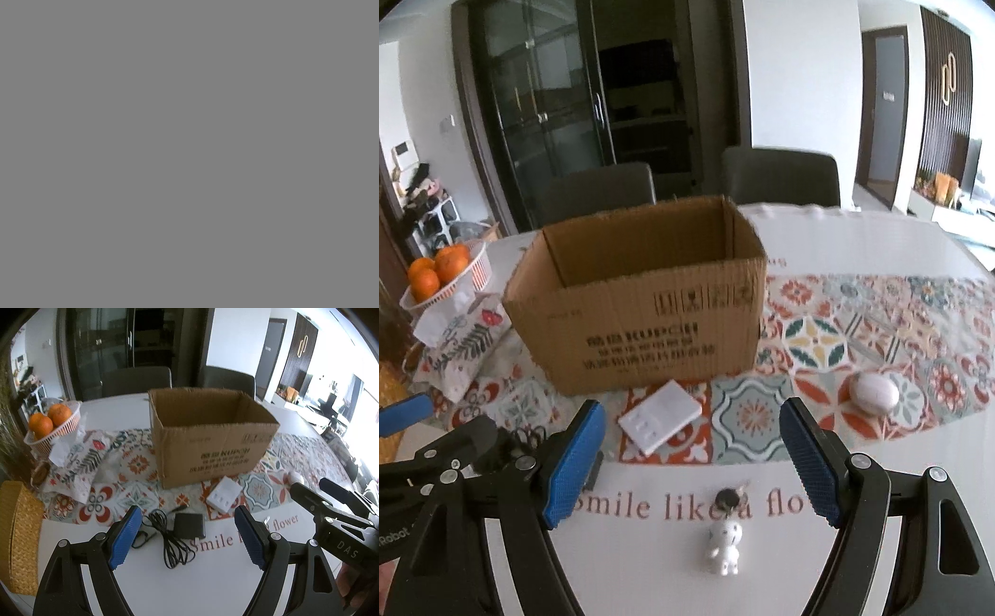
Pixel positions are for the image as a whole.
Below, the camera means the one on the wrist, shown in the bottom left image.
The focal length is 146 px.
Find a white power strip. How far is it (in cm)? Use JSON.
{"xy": [224, 497], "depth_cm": 27.8}
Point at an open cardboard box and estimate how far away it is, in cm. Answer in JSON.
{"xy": [213, 444], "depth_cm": 22.4}
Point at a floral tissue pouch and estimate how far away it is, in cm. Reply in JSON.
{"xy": [88, 455], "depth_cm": 26.6}
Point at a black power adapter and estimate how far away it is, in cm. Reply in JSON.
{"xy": [189, 526], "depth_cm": 22.7}
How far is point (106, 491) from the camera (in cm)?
27.5
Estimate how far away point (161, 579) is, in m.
0.185
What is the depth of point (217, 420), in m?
0.365
